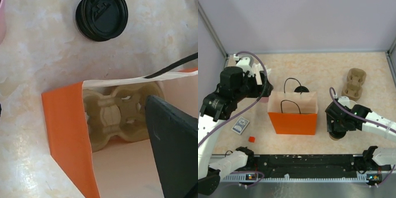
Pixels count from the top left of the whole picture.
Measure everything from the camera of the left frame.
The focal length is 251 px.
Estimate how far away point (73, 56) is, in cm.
47.6
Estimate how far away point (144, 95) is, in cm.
47.4
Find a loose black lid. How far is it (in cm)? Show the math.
Pixel: (102, 14)
Endpoints: (76, 24), (126, 5)
Size in the image = sqrt((126 - 76)**2 + (24 - 5)**2) = 53 px
Physical size ~ 10.1 cm
Distance = focal length * physical size / size in the image = 251 * 10.1 / 53 = 47.8 cm
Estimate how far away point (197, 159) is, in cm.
8.7
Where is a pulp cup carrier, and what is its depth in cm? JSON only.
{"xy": [118, 113], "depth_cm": 45.8}
